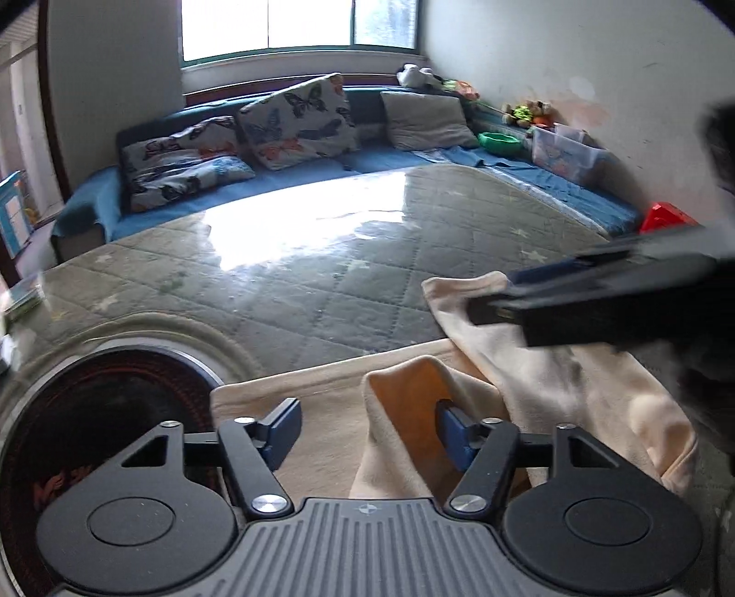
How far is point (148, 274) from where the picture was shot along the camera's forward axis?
0.956ft

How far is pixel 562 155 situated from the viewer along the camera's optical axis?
1.506 meters

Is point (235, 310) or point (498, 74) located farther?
point (498, 74)

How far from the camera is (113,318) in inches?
9.56

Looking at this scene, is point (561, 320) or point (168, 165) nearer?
point (561, 320)

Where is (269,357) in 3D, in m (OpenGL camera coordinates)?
(-0.067, -0.023, -0.221)

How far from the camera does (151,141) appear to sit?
1.230m

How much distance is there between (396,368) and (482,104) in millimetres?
2556

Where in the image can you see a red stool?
(666,217)

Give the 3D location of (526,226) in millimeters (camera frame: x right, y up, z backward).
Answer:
(197, 121, -384)

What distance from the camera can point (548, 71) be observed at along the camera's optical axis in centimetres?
150.9

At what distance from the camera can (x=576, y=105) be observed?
1.474 m

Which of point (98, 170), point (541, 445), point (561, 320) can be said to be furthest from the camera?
point (98, 170)

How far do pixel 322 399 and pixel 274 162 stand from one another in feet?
5.375

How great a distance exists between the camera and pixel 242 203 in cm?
41.2

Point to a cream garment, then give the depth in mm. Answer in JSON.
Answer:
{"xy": [564, 395], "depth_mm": 174}

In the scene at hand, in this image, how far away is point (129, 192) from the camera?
120.1 cm

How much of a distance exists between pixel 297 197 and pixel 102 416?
34.7cm

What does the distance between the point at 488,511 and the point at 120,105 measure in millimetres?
2070
